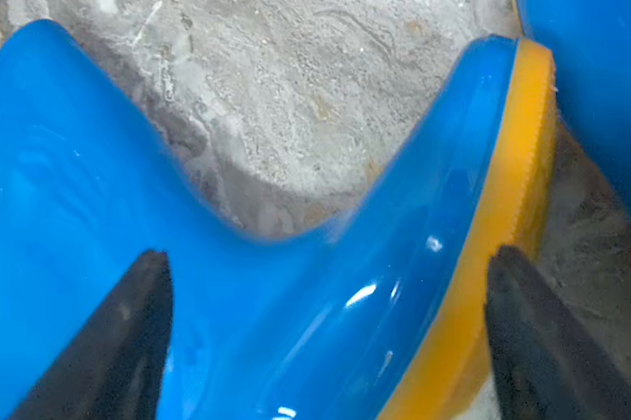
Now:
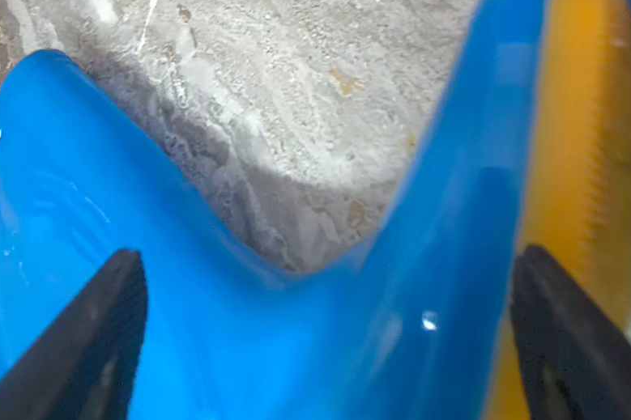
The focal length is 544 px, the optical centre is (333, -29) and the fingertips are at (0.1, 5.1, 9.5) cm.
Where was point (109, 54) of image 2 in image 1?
[102, 40]
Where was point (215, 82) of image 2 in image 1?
[205, 85]
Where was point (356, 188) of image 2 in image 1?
[316, 194]
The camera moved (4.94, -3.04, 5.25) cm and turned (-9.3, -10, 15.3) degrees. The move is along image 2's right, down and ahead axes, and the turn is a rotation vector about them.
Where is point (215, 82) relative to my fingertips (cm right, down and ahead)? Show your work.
In image 1: (205, 85)
Lens distortion: small
Corrected for the turn = (205, 85) rotated by (9.3, 10, -15.3) degrees = (324, 10)
Disparity in x = 324 - 215 = 109 px
Pixels from centre = 324 - 333 = -9 px
Depth = (focal length * move right - pixels from centre * move ahead) / disparity = (544 * 4.94 - (-9) * 5.25) / 109 = (2687.36 - (-47.25)) / 109 = 2734.61 / 109 = 25.1 cm
Right of the camera ~ -5.4 cm
Down from the camera ~ 4.8 cm
Offset = (right, down, depth) - fingertips = (-5.4, 4.8, 25.1) - (0.1, 5.1, 9.5) = (-5.5, -0.3, 15.6) cm
Between the fingers? no
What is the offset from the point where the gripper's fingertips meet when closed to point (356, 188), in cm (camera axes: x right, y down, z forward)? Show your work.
In image 1: (316, 194)
Lens distortion: small
Corrected for the turn = (316, 194) rotated by (9.3, 10, -15.3) degrees = (455, 85)
Disparity in y = 85 - 188 = -103 px
Pixels from centre = 85 - (-29) = 114 px
Depth = (focal length * move down - pixels from centre * move ahead) / disparity = (544 * (-3.04) - 114 * 5.25) / (-103) = (-1653.76 - 598.5) / (-103) = -2252.26 / (-103) = 21.9 cm
Right of the camera ~ 0.9 cm
Down from the camera ~ 8.2 cm
Offset = (right, down, depth) - fingertips = (0.9, 8.2, 21.9) - (0.1, 5.1, 9.5) = (0.8, 3.1, 12.4) cm
Between the fingers? no
